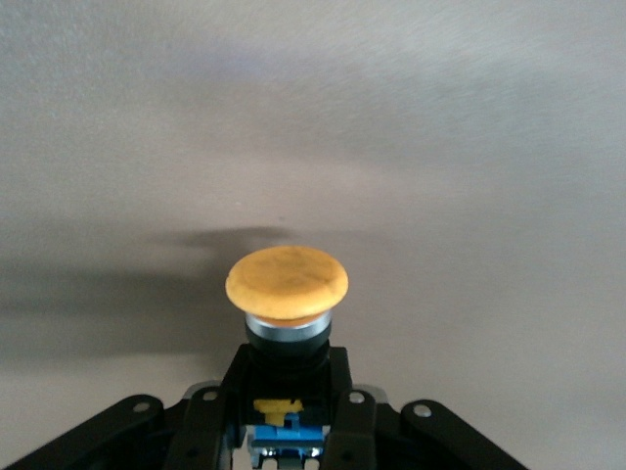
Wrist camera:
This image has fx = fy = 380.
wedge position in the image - can't see any wedge
